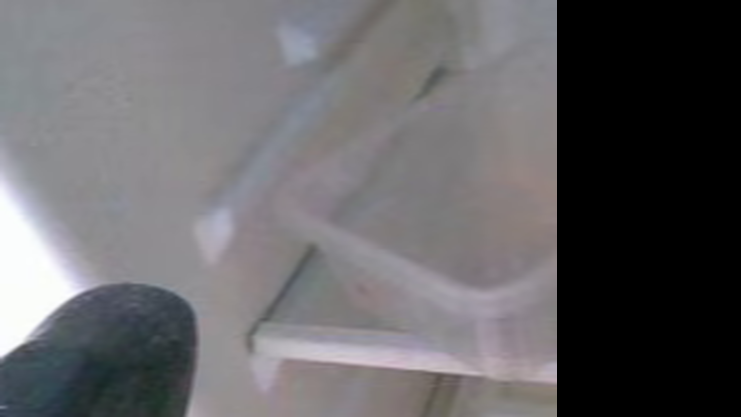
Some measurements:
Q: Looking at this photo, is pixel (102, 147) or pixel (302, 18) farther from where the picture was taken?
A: pixel (302, 18)
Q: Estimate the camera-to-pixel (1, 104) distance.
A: 228 mm
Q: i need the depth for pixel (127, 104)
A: 268 mm
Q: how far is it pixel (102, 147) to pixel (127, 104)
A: 18 mm
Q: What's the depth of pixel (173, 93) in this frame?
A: 287 mm
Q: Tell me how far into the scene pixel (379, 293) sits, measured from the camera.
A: 304 mm
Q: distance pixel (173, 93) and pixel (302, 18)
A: 91 mm
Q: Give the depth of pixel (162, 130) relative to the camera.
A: 283 mm
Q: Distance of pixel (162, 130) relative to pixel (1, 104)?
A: 63 mm
